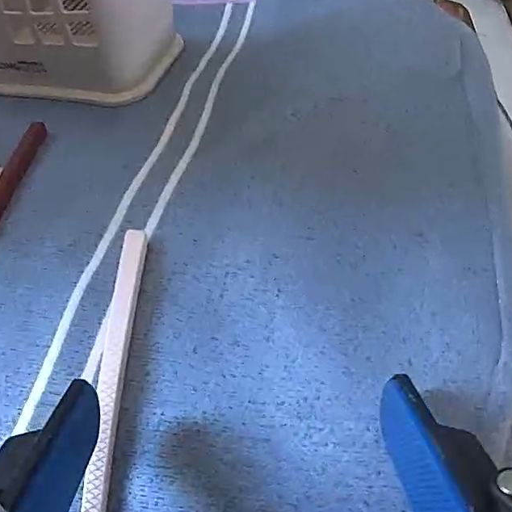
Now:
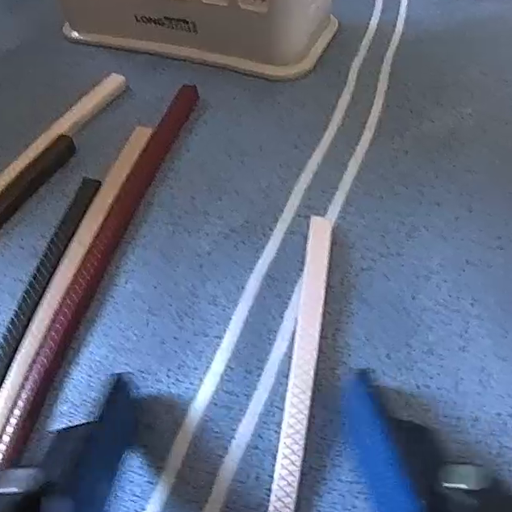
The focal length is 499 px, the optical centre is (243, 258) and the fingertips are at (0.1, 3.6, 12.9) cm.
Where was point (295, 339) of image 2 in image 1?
[105, 341]
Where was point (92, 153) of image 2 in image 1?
out of view
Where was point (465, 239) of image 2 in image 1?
[274, 234]
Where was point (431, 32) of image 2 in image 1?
[268, 38]
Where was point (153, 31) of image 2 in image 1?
[13, 75]
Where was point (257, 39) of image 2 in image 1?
[94, 71]
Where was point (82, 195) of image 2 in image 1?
out of view
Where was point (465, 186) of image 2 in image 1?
[281, 183]
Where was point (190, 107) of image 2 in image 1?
[38, 143]
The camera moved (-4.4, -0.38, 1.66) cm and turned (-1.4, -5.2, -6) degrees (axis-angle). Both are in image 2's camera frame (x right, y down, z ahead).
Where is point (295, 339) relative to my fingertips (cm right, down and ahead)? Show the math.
Same point in image 1: (105, 341)
Lens distortion: small
With the camera's turn undone = (105, 341) rotated by (1.4, 5.2, 6) degrees = (146, 315)
Parallax in x = 146 − 295 = -149 px
Pixels from centre = 146 − 243 = -97 px
Depth = (focal length × move right − pixels from centre × move ahead) / parallax = (499 × (-4.4) − (-97) × 1.66) / (-149) = (-2195.6 − (-161.02)) / (-149) = -2034.58 / (-149) = 13.7 cm
Right of the camera = (x − centre x) × depth / focal length = (295 − 243) × 13.7 / 499 = 1.4 cm
Down from the camera = (y − centre y) × depth / focal length = (339 − 258) × 13.7 / 499 = 2.2 cm
Offset = (right, down, depth) − fingertips = (1.4, 2.2, 13.7) − (0.1, 3.6, 12.9) = (1.3, -1.4, 0.8) cm
Between the fingers? maybe
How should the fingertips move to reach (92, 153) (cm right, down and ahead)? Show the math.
Same point in image 1: out of view, so can't triangulate
Estimated depth ≈ 18.0 cm
Right of the camera ≈ -5.7 cm
Down from the camera ≈ -4.0 cm
Offset = (right, down, depth) − fingertips = (-5.7, -4.0, 18.0) − (0.1, 3.6, 12.9) = (-5.8, -7.6, 5.1) cm
Between the fingers? no
